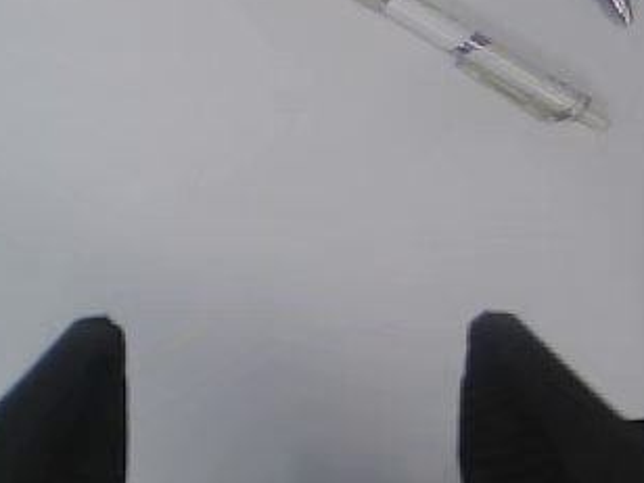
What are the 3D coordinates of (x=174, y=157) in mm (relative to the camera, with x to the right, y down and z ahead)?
(-53, -30, 368)

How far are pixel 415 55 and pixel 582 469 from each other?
0.996 ft

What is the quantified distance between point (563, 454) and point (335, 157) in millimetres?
290

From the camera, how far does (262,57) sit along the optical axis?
0.371 m

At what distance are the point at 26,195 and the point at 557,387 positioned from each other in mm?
291

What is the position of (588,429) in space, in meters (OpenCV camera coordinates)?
(0.023, 0.016, 0.095)

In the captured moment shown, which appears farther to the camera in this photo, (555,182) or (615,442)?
(555,182)

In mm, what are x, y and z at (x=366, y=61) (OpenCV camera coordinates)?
(17, -66, 376)

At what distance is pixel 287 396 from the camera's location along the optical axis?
1.236 ft

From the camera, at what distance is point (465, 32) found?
37.2cm

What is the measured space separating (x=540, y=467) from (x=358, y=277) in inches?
11.21

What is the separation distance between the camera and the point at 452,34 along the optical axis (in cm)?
37.2

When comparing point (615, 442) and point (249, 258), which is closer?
point (615, 442)

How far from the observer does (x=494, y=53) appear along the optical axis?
37.3 cm

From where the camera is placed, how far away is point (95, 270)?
366 millimetres

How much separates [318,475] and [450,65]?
0.511ft

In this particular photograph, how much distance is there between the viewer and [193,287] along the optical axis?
1.217 ft

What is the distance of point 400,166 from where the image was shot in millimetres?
379

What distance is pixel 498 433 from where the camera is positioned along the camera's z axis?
10.6 centimetres

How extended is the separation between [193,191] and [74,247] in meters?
0.047

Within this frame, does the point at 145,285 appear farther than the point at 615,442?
Yes
